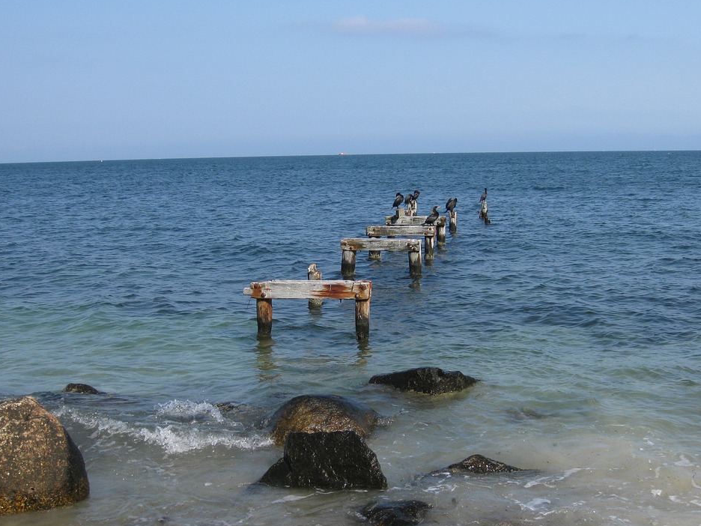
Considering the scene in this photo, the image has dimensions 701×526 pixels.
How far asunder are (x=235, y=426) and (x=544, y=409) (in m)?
4.23

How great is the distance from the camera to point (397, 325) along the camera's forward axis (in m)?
16.6

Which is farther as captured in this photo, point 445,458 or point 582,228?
point 582,228

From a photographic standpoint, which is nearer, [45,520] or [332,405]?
[45,520]

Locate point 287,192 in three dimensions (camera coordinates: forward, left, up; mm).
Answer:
(64996, 5203, 5842)

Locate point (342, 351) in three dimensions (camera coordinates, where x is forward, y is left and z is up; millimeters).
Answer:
(14439, 143, -1660)

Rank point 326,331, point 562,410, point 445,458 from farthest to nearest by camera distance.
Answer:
1. point 326,331
2. point 562,410
3. point 445,458

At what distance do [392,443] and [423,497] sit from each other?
5.88ft

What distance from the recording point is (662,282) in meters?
20.2

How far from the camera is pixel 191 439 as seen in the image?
949cm

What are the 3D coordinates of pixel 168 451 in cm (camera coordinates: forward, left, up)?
(923, 216, -224)

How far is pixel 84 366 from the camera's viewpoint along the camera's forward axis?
13.4 meters

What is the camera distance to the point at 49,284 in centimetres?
2135

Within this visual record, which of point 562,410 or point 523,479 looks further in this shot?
point 562,410

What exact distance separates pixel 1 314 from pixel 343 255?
8.70 m

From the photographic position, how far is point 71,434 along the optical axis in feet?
31.9

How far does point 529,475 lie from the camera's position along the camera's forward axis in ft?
27.3

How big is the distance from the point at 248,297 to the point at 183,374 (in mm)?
6554

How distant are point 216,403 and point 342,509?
13.8 feet

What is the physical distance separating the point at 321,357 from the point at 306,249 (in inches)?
589

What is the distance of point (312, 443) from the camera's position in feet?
26.6

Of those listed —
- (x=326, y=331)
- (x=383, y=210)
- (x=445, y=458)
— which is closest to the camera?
(x=445, y=458)

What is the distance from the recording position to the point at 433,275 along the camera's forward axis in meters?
23.1
